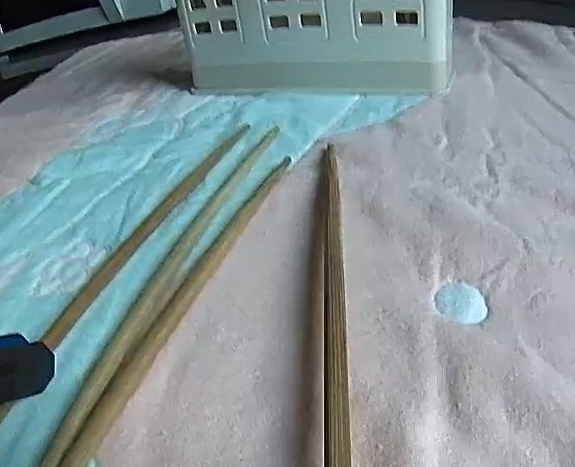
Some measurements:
the spot at <502, 51> depth: 43.6 cm
the spot at <486, 338> depth: 16.8 cm
the spot at <430, 90> depth: 35.5 cm
the spot at <46, 108> depth: 48.3 cm
the spot at <404, 5> depth: 32.8 cm
the spot at <368, 47> depth: 35.0 cm
depth to the spot at <522, 241>: 20.8 cm
Euclidean distance the spot at <486, 338> to the spot at <522, 241>: 5.9 cm
